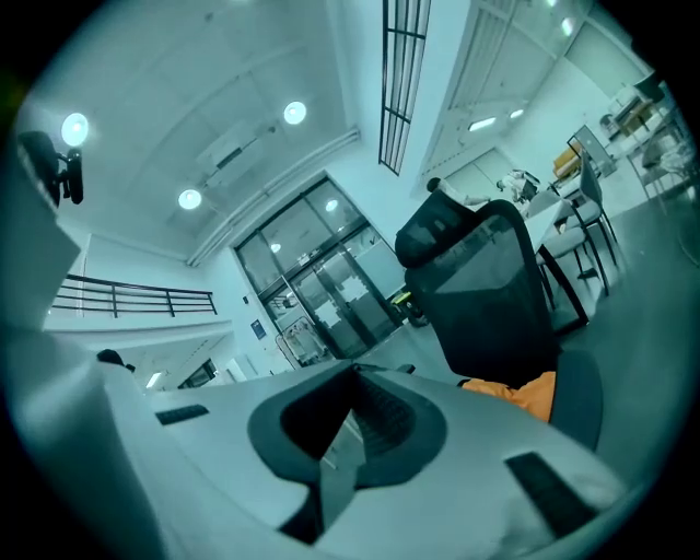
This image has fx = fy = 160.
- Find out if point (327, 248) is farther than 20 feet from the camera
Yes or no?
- No
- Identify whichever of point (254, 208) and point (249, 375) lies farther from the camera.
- Point (254, 208)
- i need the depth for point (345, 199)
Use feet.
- 13.3 feet
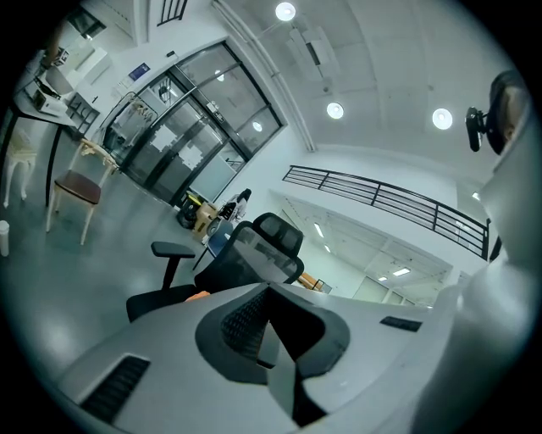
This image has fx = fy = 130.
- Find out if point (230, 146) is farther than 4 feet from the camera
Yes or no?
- Yes
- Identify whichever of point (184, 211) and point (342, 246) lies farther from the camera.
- Point (342, 246)
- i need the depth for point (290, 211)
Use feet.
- 17.8 feet
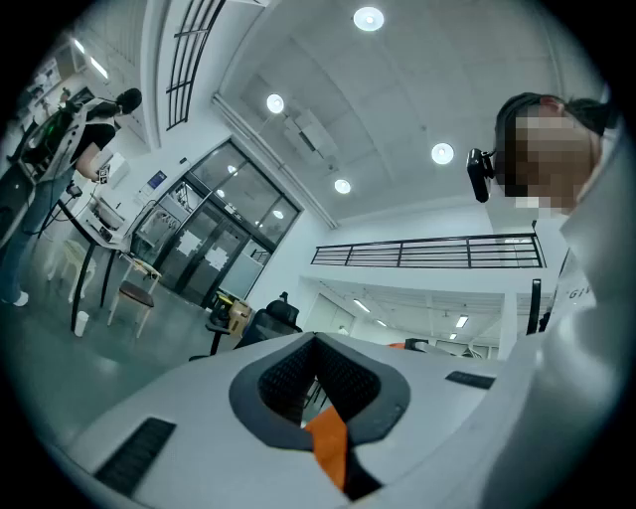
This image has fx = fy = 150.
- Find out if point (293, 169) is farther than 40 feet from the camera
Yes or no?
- No
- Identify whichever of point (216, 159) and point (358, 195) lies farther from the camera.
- Point (358, 195)
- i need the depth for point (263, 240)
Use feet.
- 14.3 feet
